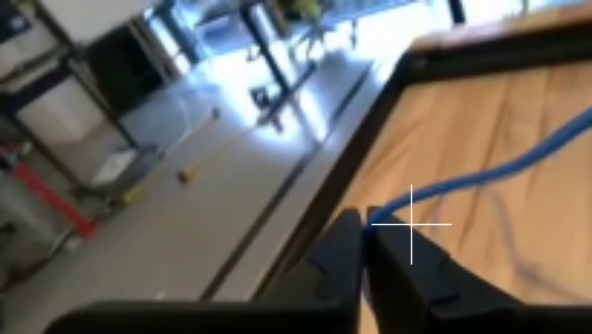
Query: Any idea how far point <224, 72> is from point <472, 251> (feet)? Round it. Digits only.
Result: 14
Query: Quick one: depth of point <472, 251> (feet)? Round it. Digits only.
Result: 1
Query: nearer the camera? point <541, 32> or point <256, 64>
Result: point <541, 32>
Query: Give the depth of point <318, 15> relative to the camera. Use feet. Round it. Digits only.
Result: 11
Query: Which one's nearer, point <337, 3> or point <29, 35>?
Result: point <29, 35>
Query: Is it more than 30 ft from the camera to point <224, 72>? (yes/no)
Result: no
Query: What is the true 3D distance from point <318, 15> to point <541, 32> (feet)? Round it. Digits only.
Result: 10
